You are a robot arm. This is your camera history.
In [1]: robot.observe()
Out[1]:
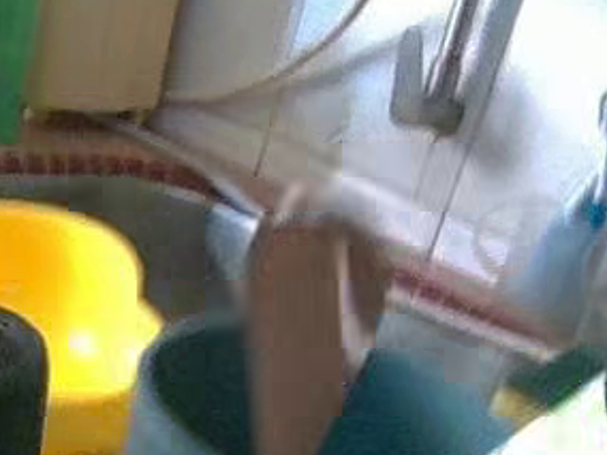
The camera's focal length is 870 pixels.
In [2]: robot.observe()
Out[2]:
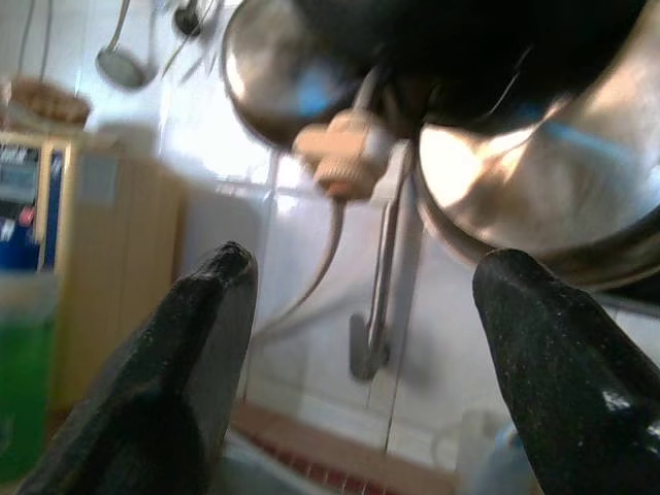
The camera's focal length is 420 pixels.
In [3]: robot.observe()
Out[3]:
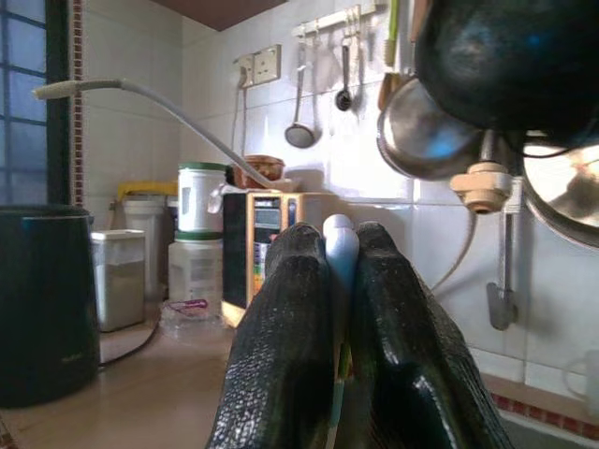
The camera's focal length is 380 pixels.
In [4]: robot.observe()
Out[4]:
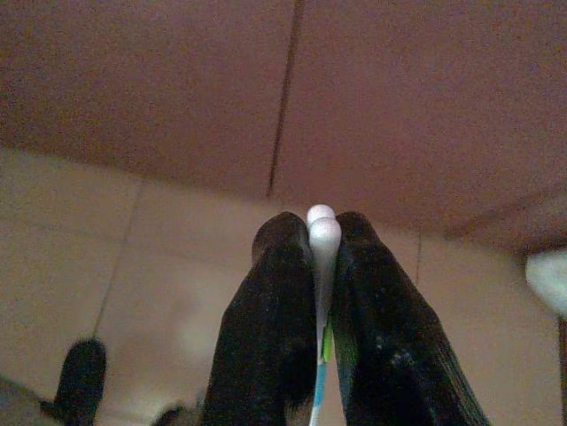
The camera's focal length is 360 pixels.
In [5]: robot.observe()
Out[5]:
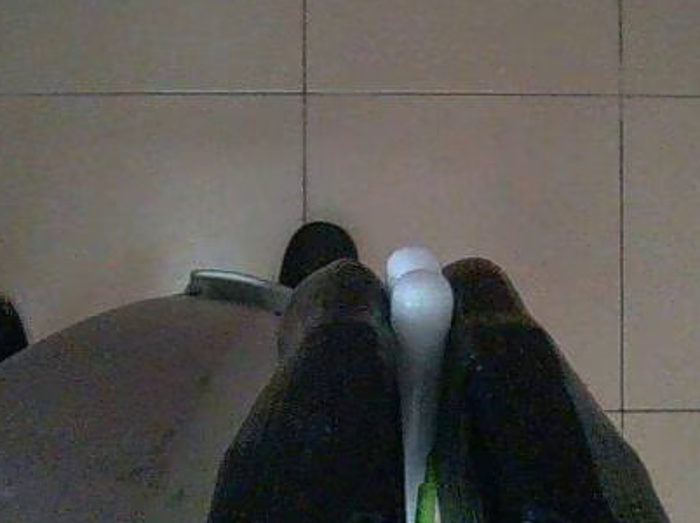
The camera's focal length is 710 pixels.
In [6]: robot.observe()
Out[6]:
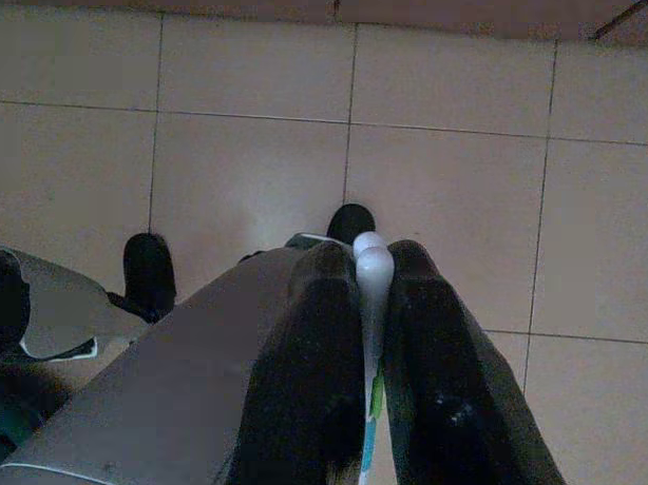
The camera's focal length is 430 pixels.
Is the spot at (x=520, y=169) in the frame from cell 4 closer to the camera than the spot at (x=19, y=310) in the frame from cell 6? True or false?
false
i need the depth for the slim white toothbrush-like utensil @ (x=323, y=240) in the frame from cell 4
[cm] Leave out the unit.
8.5
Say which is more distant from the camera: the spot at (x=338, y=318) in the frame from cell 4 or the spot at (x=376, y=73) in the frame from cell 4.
spot at (x=376, y=73) in the frame from cell 4
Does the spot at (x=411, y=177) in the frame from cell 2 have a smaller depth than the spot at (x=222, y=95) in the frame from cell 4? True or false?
false
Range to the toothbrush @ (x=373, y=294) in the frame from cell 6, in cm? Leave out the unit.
8.3
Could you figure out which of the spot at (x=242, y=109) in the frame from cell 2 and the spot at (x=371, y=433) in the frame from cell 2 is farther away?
spot at (x=371, y=433) in the frame from cell 2
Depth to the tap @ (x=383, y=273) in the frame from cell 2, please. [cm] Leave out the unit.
43.7
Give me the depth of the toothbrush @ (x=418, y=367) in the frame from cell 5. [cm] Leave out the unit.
8.6
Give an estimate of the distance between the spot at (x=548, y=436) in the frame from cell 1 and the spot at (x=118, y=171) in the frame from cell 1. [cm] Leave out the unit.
59.6
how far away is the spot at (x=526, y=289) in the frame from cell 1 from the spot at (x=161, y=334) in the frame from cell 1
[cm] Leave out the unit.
43.7
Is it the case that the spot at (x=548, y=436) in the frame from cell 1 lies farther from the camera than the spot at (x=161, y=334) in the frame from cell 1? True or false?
false
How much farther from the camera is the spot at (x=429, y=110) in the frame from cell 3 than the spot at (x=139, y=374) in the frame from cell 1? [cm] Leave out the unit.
37.8
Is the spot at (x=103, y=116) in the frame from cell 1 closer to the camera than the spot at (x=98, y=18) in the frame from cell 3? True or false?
true
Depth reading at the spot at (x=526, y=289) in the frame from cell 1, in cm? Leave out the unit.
58.1
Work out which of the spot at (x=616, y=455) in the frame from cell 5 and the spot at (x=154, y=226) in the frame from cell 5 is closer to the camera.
spot at (x=616, y=455) in the frame from cell 5
